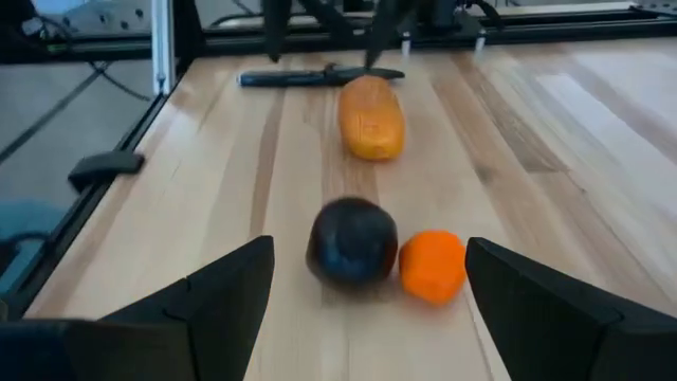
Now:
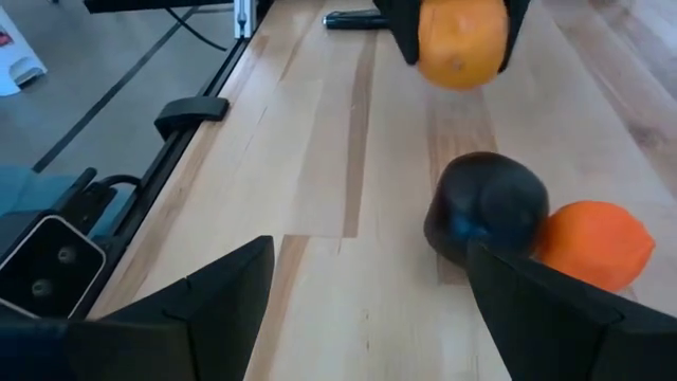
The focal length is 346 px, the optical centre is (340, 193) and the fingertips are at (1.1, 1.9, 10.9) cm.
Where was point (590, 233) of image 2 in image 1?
[428, 257]
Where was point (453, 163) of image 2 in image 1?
[324, 207]
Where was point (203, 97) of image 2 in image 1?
[120, 152]
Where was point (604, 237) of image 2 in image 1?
[436, 259]
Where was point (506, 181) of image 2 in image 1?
[361, 220]
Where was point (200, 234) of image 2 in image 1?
[112, 279]
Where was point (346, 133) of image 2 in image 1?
[252, 183]
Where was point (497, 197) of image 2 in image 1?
[355, 233]
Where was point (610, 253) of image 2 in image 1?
[439, 271]
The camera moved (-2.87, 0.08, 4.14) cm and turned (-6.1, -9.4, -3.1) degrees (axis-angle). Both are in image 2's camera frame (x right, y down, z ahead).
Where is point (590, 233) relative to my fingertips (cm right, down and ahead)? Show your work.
Same point in image 1: (428, 257)
Lens distortion: small
Corrected for the turn = (428, 257) rotated by (6.1, 9.4, 3.1) degrees = (487, 228)
Parallax in x = 487 − 590 = -103 px
Pixels from centre = 487 − 340 = 147 px
Depth = (focal length × move right − pixels from centre × move ahead) / parallax = (346 × (-2.87) − 147 × 4.14) / (-103) = (-993.02 − 608.58) / (-103) = -1601.6 / (-103) = 15.5 cm
Right of the camera ≈ 11.4 cm
Down from the camera ≈ 1.8 cm
From the fingertips = (right, down, depth) − fingertips = (11.4, 1.8, 15.5) − (1.1, 1.9, 10.9) = (10.3, -0.1, 4.6) cm
Is that point where the fingertips would close? no
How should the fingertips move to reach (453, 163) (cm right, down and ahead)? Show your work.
Same point in image 1: (324, 207)
Lens distortion: small
Corrected for the turn = (324, 207) rotated by (6.1, 9.4, 3.1) degrees = (381, 171)
Parallax in x = 381 − 453 = -72 px
Pixels from centre = 381 − 340 = 41 px
Depth = (focal length × move right − pixels from centre × move ahead) / parallax = (346 × (-2.87) − 41 × 4.14) / (-72) = (-993.02 − 169.74) / (-72) = -1162.76 / (-72) = 16.1 cm
Right of the camera = (x − centre x) × depth / focal length = (453 − 340) × 16.1 / 346 = 5.3 cm
Down from the camera = (y − centre y) × depth / focal length = (163 − 193) × 16.1 / 346 = -1.4 cm
From the fingertips = (right, down, depth) − fingertips = (5.3, -1.4, 16.1) − (1.1, 1.9, 10.9) = (4.2, -3.3, 5.2) cm
Is that point where the fingertips would close? no
